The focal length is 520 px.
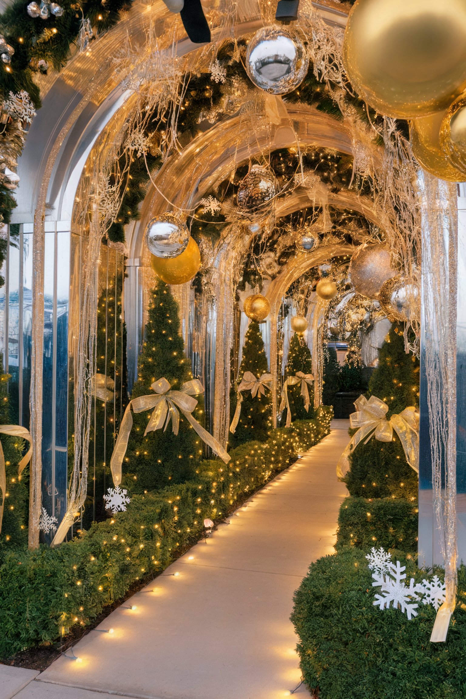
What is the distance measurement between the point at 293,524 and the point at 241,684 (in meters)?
2.95

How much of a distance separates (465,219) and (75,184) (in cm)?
261

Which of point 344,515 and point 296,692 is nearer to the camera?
point 296,692

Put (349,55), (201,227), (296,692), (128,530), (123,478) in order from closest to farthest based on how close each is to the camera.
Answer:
(349,55), (296,692), (128,530), (123,478), (201,227)

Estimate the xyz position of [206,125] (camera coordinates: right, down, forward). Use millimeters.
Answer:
(-252, -2157, 4992)

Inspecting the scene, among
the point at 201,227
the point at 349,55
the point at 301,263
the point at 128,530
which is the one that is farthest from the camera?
the point at 301,263

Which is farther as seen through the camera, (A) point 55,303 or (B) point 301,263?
(B) point 301,263

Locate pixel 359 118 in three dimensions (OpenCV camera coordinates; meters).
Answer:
(0.91, -1.65, 3.72)

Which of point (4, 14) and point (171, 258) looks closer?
point (4, 14)

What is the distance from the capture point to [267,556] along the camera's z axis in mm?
4586

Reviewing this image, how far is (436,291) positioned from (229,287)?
4.52 metres

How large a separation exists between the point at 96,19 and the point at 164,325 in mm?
2297

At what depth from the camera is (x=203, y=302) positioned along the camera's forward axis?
6.55m

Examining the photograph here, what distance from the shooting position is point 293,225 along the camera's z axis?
321 inches

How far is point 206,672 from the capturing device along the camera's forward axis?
2.78m

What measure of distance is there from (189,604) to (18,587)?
122 cm

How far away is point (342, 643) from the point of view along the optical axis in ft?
7.93

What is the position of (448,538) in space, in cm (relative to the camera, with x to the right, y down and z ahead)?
(88, 77, 212)

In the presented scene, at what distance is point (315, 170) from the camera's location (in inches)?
236

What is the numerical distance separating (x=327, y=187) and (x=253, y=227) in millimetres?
1036

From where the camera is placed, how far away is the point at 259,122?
491 centimetres

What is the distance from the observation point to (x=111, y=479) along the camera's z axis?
179 inches

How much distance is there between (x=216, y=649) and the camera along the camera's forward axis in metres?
3.03
